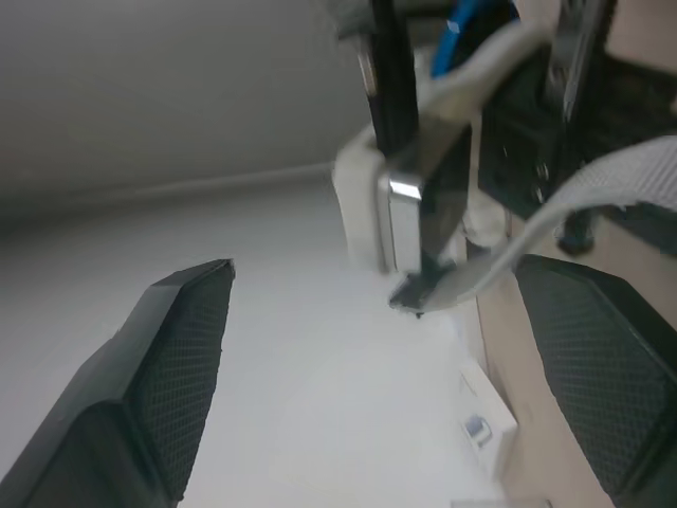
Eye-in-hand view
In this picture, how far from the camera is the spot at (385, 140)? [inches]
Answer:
about 4.7 inches
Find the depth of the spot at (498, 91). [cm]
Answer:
about 14.3 centimeters
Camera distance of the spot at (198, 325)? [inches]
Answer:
about 3.1 inches
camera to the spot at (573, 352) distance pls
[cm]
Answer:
about 8.1 centimeters
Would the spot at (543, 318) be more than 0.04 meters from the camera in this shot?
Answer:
yep
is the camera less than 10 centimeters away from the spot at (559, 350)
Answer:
yep
